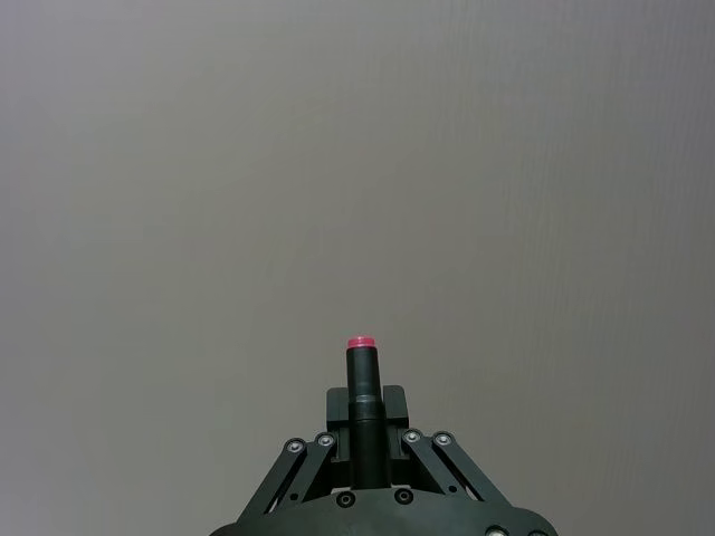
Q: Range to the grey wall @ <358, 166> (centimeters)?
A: Around 29 cm.
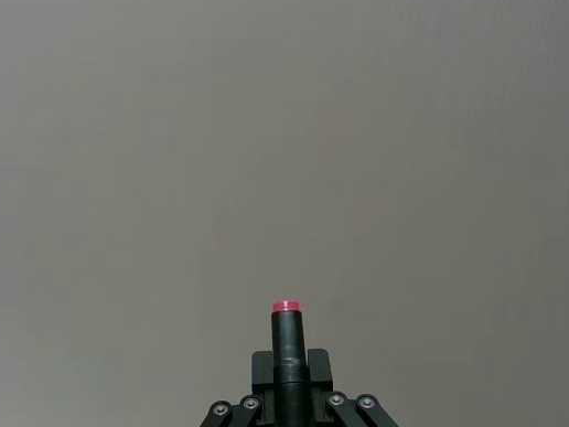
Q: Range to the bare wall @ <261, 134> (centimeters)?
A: Around 22 cm.
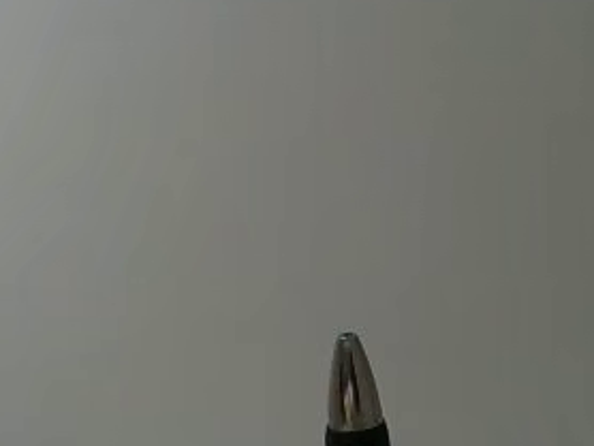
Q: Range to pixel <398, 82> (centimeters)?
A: Around 37 cm.
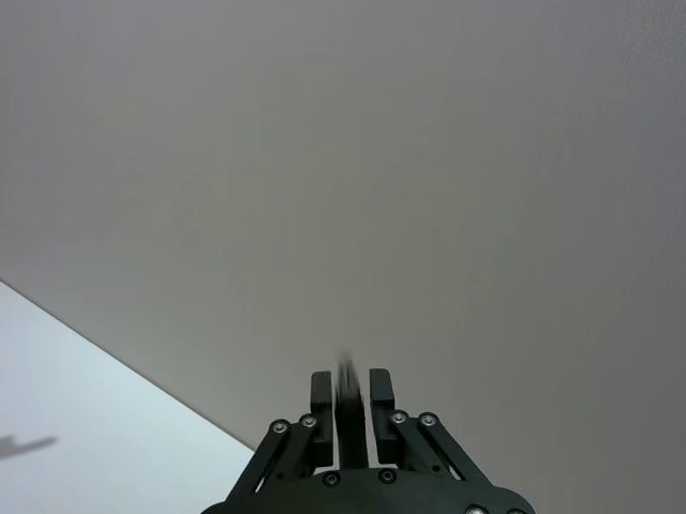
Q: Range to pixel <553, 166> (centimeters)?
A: Around 18 cm.
